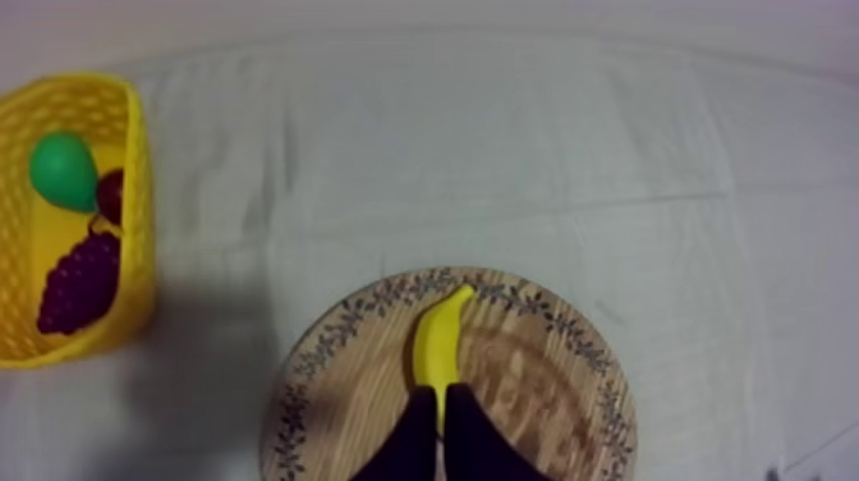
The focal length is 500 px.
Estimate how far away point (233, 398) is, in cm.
39.1
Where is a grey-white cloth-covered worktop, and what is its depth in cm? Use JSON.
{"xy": [511, 154], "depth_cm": 50.2}
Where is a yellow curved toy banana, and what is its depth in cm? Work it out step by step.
Position in the image: (439, 347)
Edge pixels: (411, 353), (457, 362)
Size in pixels = sqrt((457 - 411)**2 + (362 - 353)**2) = 47 px
Real size ~ 3.9 cm
Distance from the camera = focal length * real size / size in pixels = 500 * 3.9 / 47 = 41.5 cm
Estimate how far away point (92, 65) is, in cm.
40.9
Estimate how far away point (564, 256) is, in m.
0.473
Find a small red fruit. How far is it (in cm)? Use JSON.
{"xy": [113, 193], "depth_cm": 37.9}
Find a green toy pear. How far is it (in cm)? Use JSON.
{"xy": [65, 170], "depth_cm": 35.9}
